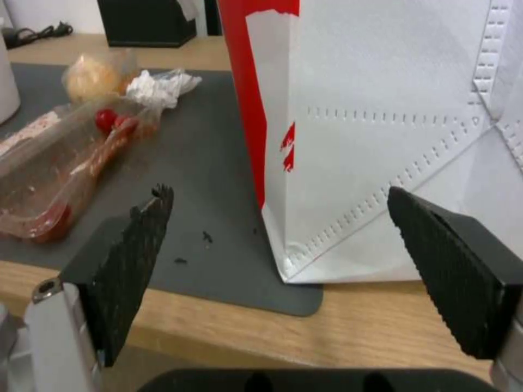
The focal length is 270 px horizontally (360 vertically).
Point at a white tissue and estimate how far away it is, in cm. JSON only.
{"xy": [160, 90], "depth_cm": 40.4}
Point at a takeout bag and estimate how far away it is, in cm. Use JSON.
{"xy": [365, 97], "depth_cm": 13.7}
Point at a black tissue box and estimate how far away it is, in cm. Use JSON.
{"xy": [153, 23], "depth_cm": 64.3}
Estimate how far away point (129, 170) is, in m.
0.305
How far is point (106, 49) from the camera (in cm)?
68.3
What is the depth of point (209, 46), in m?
0.664
